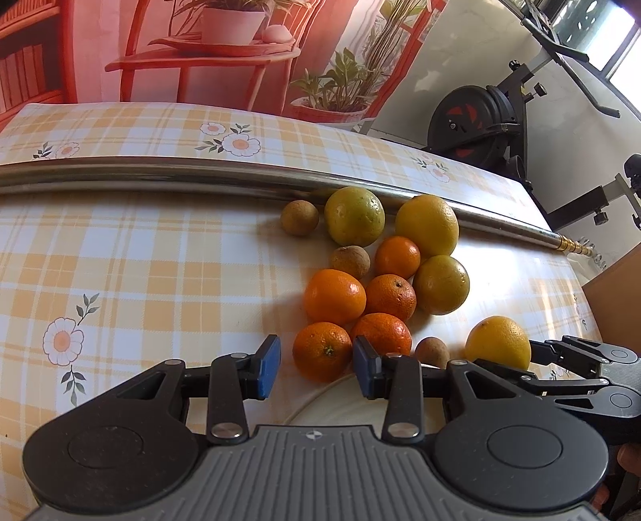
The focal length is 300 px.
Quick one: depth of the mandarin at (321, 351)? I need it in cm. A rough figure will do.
16
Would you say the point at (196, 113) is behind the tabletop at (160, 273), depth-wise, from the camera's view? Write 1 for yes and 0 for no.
1
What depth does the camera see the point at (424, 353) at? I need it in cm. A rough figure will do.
19
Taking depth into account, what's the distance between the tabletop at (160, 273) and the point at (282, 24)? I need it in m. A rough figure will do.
0.63
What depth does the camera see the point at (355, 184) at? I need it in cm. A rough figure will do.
24
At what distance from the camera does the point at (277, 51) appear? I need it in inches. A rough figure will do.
22
